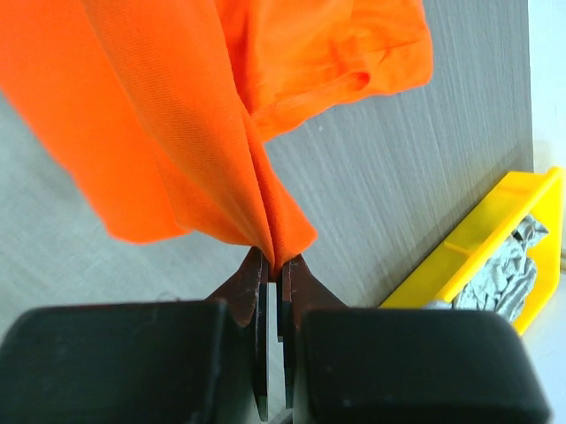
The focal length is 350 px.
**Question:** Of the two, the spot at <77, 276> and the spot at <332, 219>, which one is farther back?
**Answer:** spot at <332, 219>

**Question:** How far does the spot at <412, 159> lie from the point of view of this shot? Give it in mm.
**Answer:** 365

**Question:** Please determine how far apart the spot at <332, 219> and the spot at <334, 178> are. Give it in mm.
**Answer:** 39

